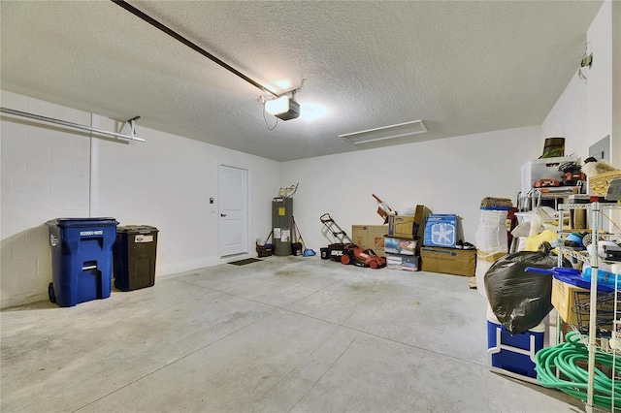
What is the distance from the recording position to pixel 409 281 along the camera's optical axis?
3.87 m

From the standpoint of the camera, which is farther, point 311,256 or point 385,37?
point 311,256

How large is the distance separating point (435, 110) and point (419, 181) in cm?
188

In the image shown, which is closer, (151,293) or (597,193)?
(597,193)

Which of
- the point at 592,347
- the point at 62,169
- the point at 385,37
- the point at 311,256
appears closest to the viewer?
the point at 592,347

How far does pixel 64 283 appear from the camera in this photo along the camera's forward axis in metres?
2.86

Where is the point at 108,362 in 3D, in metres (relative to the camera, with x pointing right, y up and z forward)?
(-1.54, -1.19, 1.80)

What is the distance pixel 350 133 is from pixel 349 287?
9.13 ft

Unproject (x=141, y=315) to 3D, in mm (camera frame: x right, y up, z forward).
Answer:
(-1886, -1216, 2621)

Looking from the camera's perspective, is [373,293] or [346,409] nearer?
[346,409]

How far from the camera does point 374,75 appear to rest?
2.56 meters

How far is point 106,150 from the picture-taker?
372cm

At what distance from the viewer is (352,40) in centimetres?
202

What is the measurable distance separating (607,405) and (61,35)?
13.8 ft

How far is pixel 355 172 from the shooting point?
5.82 m

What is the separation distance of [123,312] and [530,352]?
379 centimetres

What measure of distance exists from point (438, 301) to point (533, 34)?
2.83 metres

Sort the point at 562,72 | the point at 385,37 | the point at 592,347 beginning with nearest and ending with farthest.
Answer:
the point at 592,347, the point at 385,37, the point at 562,72

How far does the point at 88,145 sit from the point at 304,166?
4.42 metres

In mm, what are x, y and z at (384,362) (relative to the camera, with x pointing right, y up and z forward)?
(563, -1181, 1785)

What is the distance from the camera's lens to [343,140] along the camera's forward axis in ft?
16.1

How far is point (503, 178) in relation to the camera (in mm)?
4258

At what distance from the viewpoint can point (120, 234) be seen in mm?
3498
